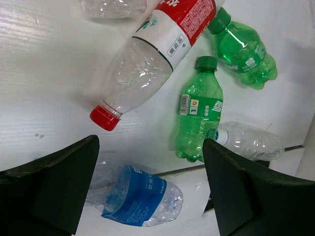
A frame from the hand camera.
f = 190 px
How far forward along the tool axis does the red cap at column 105, row 117 sit relative to the gripper's fingertips (cm)? Just the number.
Answer: 5
The red cap at column 105, row 117, relative to the gripper: left side or right side?
Answer: left
From the wrist camera view, how far is the blue-label bottle at column 140, row 197 from the fingertips (cm)? Just the number.
Answer: 14
